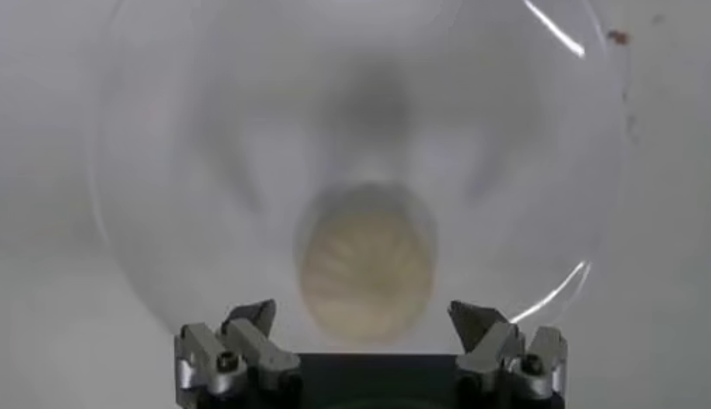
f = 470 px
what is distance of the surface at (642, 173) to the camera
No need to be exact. 32 centimetres or so.
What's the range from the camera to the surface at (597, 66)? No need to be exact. I'd estimate 29 centimetres.
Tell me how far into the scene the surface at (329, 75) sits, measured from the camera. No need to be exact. Around 28 centimetres.
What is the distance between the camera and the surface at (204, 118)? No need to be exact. About 27 centimetres from the camera.
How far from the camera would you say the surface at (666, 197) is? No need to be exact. It's about 33 centimetres away.
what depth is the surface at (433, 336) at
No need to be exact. About 30 centimetres from the camera.
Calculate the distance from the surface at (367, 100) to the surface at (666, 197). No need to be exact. Straight line: 22 centimetres.
